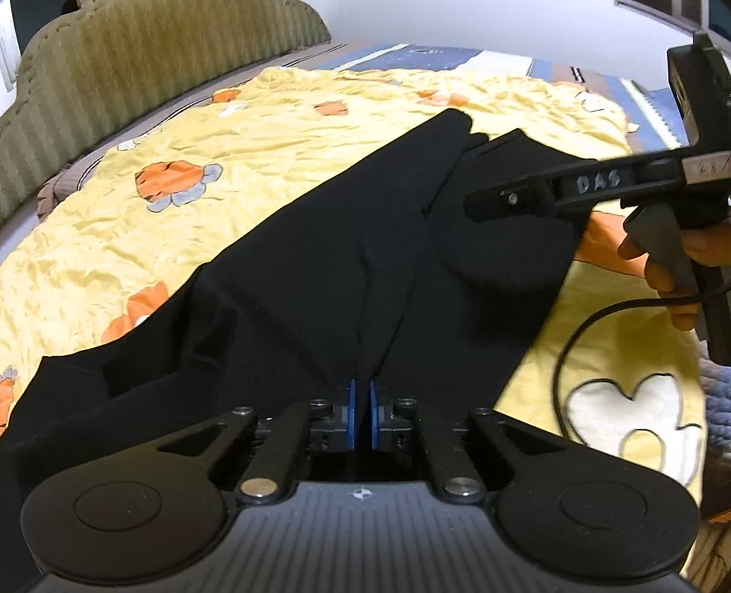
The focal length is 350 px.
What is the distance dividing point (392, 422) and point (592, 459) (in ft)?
0.197

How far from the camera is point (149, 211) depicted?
13.05 inches

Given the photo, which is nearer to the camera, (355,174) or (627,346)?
(627,346)

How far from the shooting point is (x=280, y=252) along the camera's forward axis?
0.737ft

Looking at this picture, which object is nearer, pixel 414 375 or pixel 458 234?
pixel 414 375

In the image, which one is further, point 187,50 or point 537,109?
point 187,50

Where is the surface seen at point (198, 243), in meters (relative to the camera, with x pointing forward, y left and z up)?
(0.275, 0.144, 0.046)

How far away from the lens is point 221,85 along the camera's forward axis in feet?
3.459

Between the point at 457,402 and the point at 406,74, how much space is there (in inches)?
29.26

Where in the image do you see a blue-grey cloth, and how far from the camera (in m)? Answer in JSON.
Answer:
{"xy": [457, 54], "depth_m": 0.982}

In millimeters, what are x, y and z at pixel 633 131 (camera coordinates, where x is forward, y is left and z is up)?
(438, -488, 305)

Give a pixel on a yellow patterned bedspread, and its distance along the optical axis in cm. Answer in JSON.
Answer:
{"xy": [204, 147], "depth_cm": 43.6}

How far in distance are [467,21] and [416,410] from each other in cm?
191.2

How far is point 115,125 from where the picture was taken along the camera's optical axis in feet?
2.899

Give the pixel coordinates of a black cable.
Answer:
(596, 315)

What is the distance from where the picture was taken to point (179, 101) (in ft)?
3.380

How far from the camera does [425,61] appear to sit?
0.880m

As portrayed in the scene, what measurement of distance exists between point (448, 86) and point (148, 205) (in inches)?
21.80

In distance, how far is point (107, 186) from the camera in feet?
1.405

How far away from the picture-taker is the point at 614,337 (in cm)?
17.1
